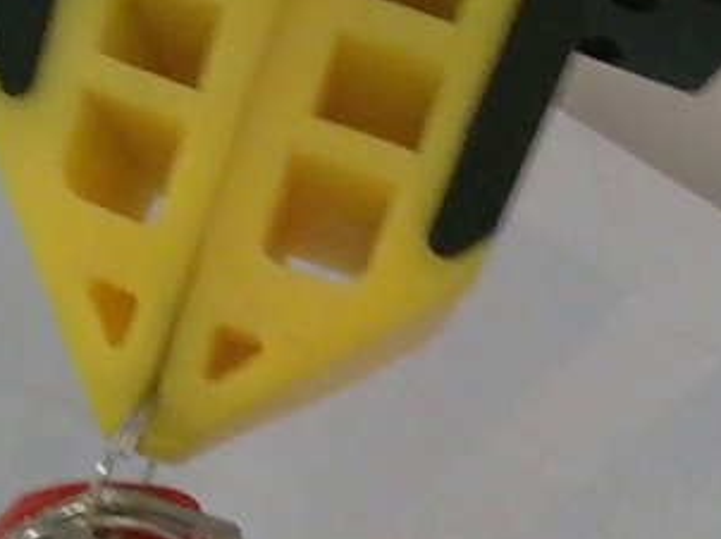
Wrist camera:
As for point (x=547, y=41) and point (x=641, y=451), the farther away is point (x=641, y=451).
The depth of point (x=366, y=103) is 8.9 cm.
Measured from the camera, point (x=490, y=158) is 8.3 cm away.
